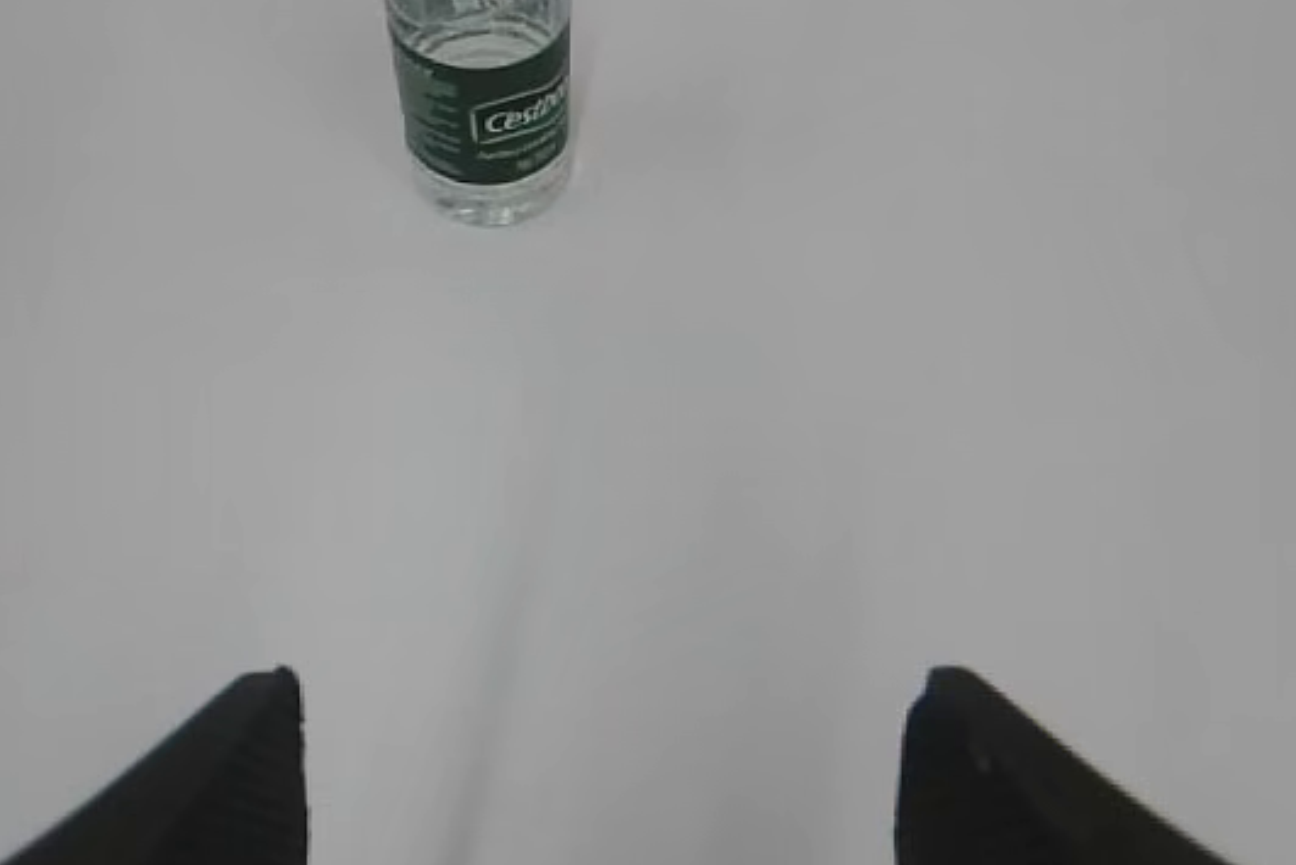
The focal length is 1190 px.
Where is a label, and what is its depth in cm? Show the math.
Location: (483, 127)
Endpoints: (405, 113), (566, 104)
Span in the image = sqrt((566 - 405)**2 + (113 - 104)**2) = 161 px
True span ~ 5.5 cm
Distance = focal length * true span / span in the image = 1190 * 5.5 / 161 = 40.7 cm
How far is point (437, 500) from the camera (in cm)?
39.1
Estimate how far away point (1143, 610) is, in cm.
38.1
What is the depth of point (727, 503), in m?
0.394
